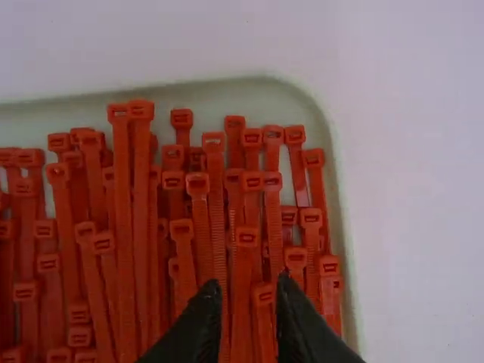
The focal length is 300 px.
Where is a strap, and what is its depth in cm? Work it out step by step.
Location: (295, 134)
Opposite edges: (294, 126), (299, 207)
Size in pixels = sqrt((299 - 294)^2 + (207 - 126)^2) = 81 px
Real size ≈ 3.6 cm
Distance = focal length * real size / size in pixels = 300 * 3.6 / 81 = 13.3 cm
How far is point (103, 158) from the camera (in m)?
0.127
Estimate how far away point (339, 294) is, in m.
0.127
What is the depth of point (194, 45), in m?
0.139
